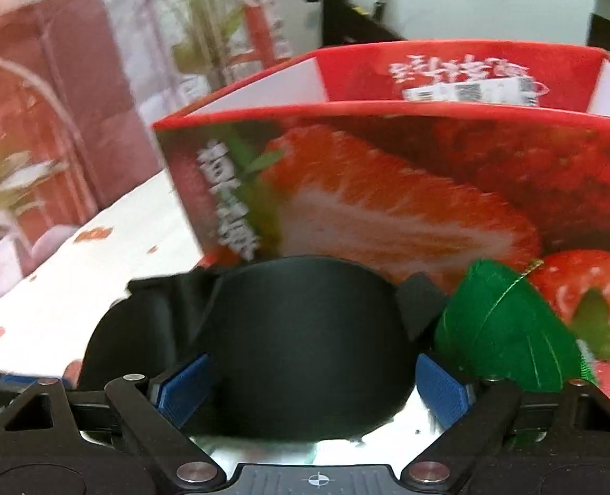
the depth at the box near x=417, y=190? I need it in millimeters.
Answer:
173
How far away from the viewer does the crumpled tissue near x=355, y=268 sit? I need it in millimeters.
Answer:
no crumpled tissue in view
